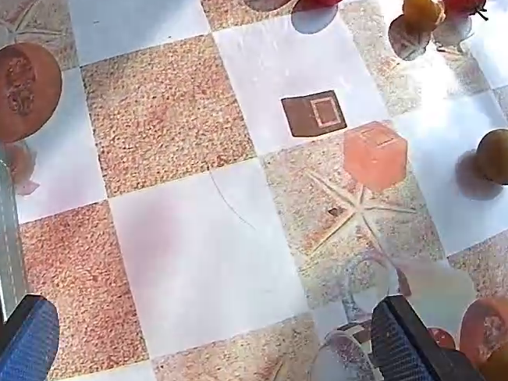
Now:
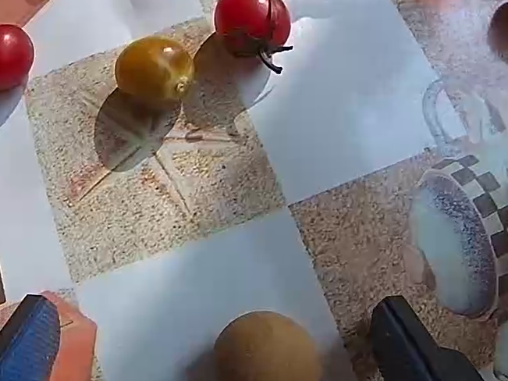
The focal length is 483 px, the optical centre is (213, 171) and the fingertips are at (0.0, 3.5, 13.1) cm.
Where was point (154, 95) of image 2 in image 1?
[429, 21]
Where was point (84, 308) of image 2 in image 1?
[398, 131]
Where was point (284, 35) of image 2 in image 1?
[485, 3]
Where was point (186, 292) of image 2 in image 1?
[451, 124]
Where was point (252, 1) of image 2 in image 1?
out of view
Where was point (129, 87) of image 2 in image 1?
[413, 15]
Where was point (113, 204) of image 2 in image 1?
[407, 77]
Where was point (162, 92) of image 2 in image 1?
[436, 19]
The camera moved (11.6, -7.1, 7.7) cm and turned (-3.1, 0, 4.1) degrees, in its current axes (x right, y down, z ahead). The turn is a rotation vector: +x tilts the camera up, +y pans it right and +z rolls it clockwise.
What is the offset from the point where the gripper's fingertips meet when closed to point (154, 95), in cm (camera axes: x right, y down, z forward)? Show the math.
In image 1: (429, 21)
Lens distortion: too large to triangulate
Depth by eye ≈ 12.7 cm
Right of the camera = (x − centre x) × depth / focal length = (154 − 213) × 12.7 / 483 = -1.6 cm
Down from the camera = (y − centre y) × depth / focal length = (95 − 171) × 12.7 / 483 = -2.0 cm
From the fingertips = (right, down, depth) − fingertips = (-1.6, -2.0, 12.7) − (0.0, 3.5, 13.1) = (-1.6, -5.5, -0.4) cm
Between the fingers? no
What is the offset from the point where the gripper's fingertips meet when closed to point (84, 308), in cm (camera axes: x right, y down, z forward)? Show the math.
In image 1: (398, 131)
Lens distortion: too large to triangulate
Depth by eye ≈ 12.4 cm
Right of the camera ≈ -3.5 cm
Down from the camera ≈ 3.7 cm
From the fingertips = (right, down, depth) − fingertips = (-3.5, 3.7, 12.4) − (0.0, 3.5, 13.1) = (-3.5, 0.2, -0.7) cm
Between the fingers? maybe
